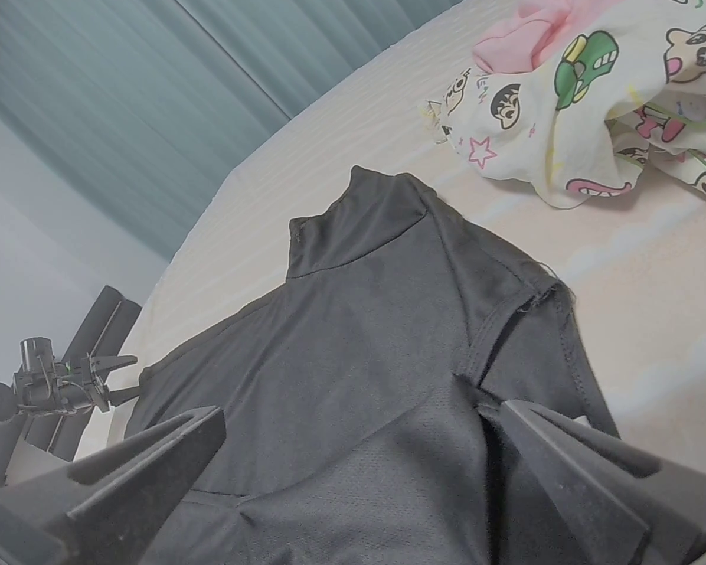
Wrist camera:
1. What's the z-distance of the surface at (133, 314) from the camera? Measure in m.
~1.93 metres
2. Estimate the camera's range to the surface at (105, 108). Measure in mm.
~1378 millimetres
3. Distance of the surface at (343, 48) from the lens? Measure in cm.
~119 centimetres
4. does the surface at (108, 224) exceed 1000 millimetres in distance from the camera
yes
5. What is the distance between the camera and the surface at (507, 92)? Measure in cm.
~17 centimetres
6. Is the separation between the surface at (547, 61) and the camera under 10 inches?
yes
